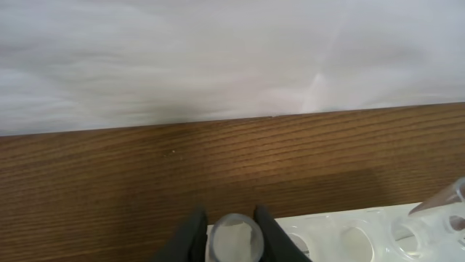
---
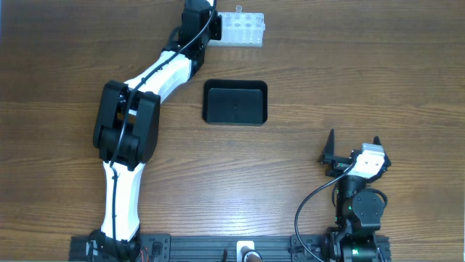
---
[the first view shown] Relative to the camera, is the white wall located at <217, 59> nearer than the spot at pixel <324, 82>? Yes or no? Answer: yes
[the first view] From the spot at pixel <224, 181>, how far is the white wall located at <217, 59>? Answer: 115 millimetres
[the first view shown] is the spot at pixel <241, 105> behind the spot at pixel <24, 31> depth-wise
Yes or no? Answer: yes
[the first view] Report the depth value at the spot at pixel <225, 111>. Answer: 269 millimetres
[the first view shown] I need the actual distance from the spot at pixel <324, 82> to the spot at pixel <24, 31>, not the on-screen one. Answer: 266 millimetres
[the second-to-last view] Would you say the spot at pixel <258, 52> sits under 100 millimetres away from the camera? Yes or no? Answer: no
